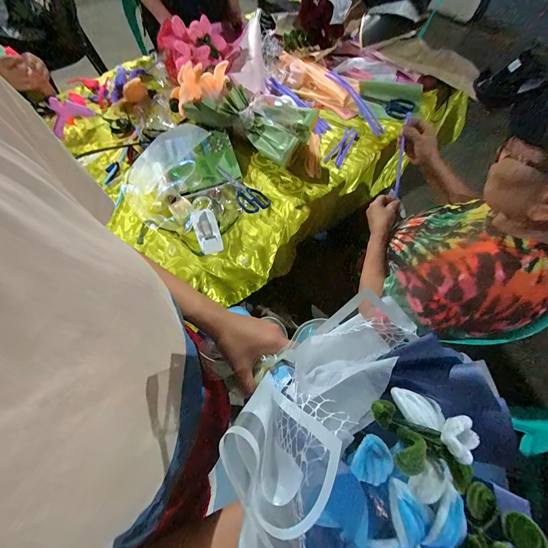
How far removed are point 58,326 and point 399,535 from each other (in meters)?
0.29

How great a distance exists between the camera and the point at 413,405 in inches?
10.12

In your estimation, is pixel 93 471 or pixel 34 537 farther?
pixel 93 471

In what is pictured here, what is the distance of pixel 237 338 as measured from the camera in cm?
34.9

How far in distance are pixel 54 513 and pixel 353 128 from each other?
3.030ft

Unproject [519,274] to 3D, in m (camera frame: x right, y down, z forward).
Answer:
(0.409, 0.000, 0.456)

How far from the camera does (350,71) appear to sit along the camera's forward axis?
881 mm

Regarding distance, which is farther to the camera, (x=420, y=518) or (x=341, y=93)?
(x=341, y=93)

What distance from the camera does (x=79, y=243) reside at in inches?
7.53

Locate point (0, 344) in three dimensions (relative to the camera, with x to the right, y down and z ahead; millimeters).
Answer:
(-139, 36, 140)

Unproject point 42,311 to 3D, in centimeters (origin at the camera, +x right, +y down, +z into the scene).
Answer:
(-13.4, 2.2, 15.9)

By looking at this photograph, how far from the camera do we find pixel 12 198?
16.2cm

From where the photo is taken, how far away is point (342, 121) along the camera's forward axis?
820mm

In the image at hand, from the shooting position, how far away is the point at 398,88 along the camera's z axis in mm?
838

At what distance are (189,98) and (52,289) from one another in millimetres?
726

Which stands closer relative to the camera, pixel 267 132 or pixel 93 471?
pixel 93 471

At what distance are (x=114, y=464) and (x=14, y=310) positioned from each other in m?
0.11

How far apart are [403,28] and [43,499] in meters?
1.19

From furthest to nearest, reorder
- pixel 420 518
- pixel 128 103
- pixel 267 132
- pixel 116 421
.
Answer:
pixel 128 103, pixel 267 132, pixel 420 518, pixel 116 421

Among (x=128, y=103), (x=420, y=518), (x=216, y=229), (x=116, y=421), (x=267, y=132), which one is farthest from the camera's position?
(x=128, y=103)

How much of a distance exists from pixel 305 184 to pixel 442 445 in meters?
0.62

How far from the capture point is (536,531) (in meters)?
0.22

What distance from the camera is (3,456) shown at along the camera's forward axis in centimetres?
12.8
